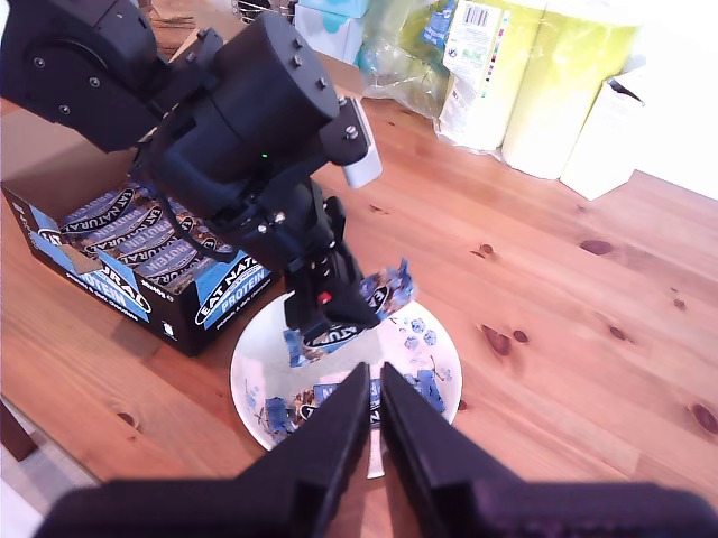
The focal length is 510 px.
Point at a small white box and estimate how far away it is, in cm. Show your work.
Location: (600, 135)
Edge pixels: (585, 120), (638, 143)
Span in the image = √((638 - 585)² + (143 - 120)²) = 58 px
Physical span ≈ 7.2 cm
Depth = focal length · physical span / span in the image = 510 · 7.2 / 58 = 63.3 cm
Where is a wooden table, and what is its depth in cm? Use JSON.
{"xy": [561, 315], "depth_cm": 54.1}
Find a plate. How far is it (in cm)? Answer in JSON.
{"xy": [252, 359], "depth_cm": 43.6}
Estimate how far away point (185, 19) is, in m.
0.867
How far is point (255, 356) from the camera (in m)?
0.438
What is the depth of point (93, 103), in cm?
24.0
